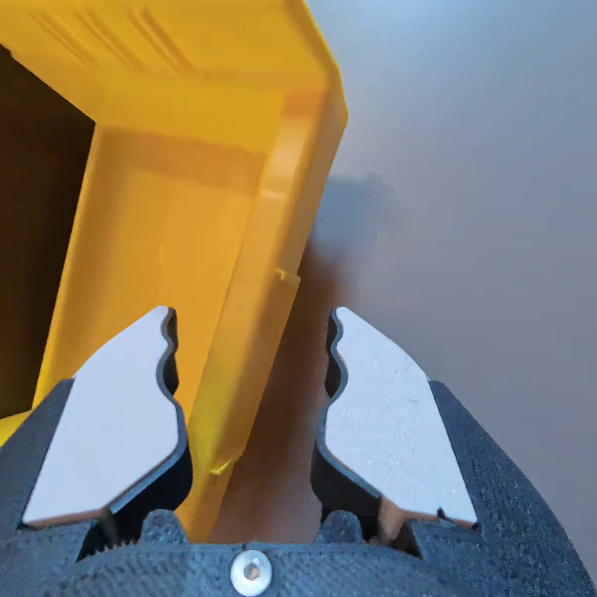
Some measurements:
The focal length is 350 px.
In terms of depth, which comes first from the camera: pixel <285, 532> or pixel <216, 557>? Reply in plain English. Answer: Looks like pixel <216, 557>.
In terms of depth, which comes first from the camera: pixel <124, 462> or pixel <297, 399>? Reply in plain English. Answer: Looks like pixel <124, 462>.
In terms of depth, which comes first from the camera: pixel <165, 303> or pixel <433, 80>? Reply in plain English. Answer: Looks like pixel <433, 80>.
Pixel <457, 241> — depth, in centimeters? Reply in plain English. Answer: 15.2 centimeters.
